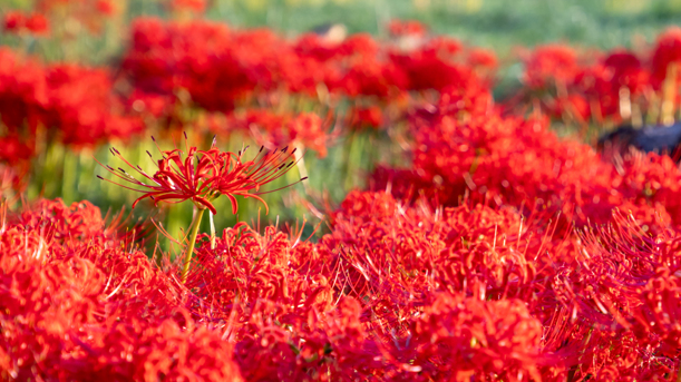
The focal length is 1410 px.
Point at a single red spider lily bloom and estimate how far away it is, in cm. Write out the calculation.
Position in the image: (203, 175)
Opposite edges: (112, 180), (294, 162)
Size in pixels = sqrt((294 - 112)^2 + (180 - 162)^2) = 183 px
Real size: about 16.2 cm
Distance from the camera = focal length * real size / size in pixels = 1410 * 16.2 / 183 = 124.8 cm
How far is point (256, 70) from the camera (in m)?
2.825
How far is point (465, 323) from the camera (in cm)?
104.7
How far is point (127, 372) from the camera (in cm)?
101.6
